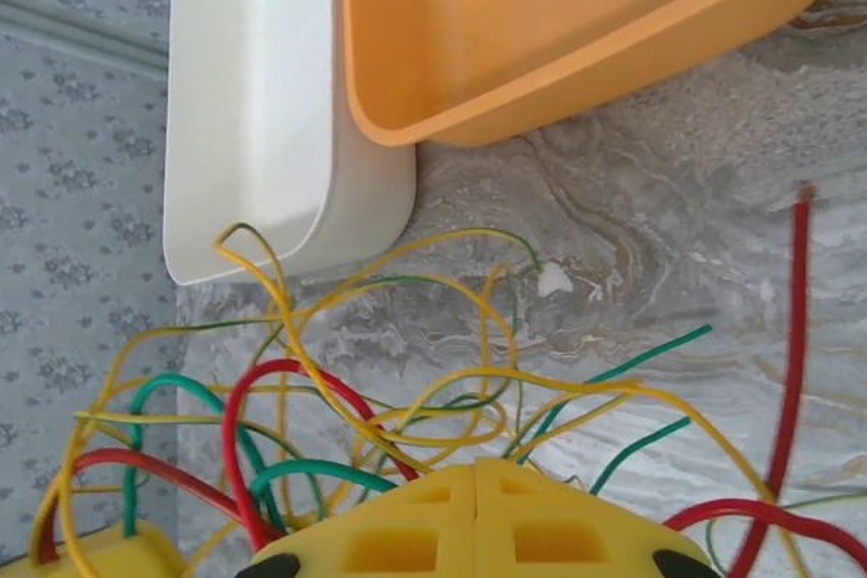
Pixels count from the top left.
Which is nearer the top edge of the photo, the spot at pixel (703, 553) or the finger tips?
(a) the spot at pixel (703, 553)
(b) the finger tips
(b)
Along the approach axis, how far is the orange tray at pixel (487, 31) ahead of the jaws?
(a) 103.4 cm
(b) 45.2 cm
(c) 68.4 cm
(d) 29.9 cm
(d)
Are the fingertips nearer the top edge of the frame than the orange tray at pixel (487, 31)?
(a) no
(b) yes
(a)
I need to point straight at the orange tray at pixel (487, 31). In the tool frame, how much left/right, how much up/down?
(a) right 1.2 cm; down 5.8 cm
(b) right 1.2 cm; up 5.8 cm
(b)
